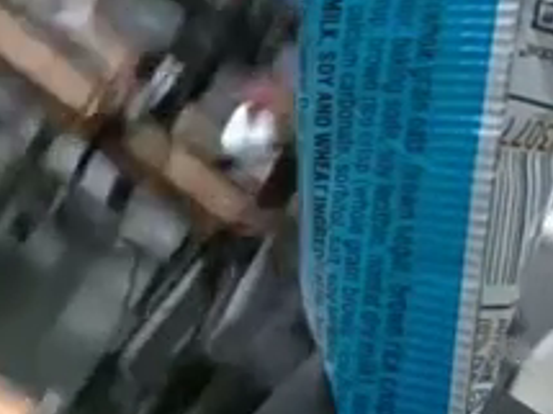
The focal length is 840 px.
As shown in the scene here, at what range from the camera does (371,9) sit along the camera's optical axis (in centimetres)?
7.3

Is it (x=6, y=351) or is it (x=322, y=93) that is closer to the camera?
(x=322, y=93)

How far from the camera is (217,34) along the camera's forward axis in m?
1.689

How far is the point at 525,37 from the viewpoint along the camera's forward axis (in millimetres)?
71

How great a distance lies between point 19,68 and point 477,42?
1492 millimetres

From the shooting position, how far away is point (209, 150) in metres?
1.696

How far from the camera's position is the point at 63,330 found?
6.679 ft

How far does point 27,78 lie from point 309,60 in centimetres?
147.5

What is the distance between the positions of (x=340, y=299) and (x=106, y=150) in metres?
1.485

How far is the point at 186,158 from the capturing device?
162.7 centimetres

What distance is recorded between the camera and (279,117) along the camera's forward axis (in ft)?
5.994

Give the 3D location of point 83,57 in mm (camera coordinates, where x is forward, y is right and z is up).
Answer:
(1645, -369, 286)

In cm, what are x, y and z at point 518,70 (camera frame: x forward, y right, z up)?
(7.1, 2.1, 1.2)

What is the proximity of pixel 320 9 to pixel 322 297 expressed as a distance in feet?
0.088

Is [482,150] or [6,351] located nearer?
[482,150]

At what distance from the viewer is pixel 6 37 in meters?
1.526

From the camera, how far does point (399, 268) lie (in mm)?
73

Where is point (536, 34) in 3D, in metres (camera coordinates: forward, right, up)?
(0.072, 0.023, 0.015)
